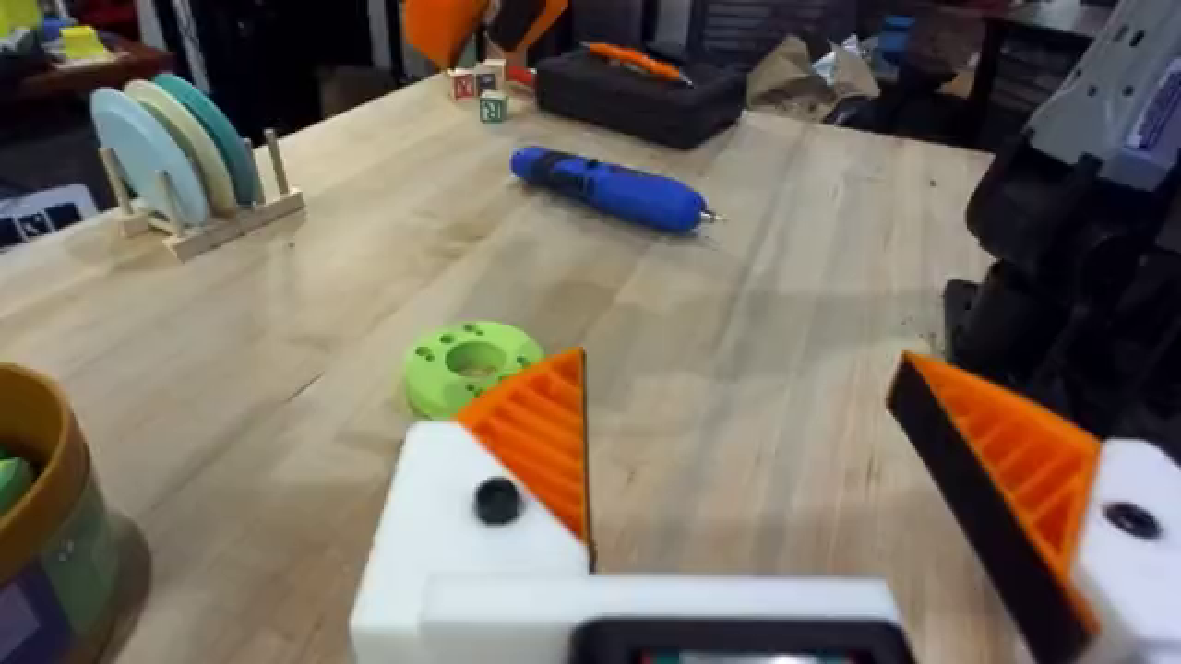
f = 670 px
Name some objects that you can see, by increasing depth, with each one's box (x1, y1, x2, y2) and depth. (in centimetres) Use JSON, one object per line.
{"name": "brown round container", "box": [0, 363, 118, 664], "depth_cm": 23.6}
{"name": "green plastic ring", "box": [404, 321, 544, 419], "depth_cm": 40.8}
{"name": "colored plate", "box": [90, 89, 209, 225], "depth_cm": 50.1}
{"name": "colored plate", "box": [124, 79, 238, 216], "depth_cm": 50.4}
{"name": "colored plate", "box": [153, 74, 256, 205], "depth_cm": 54.3}
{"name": "blue electric screwdriver", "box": [511, 148, 720, 234], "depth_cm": 59.4}
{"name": "black case", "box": [535, 50, 746, 149], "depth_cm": 83.2}
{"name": "wooden letter block", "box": [480, 92, 507, 124], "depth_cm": 84.0}
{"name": "orange pen", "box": [583, 42, 694, 87], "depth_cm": 86.3}
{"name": "wooden letter block", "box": [448, 70, 478, 100], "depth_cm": 91.9}
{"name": "brown paper bag", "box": [747, 35, 880, 122], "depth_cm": 154.8}

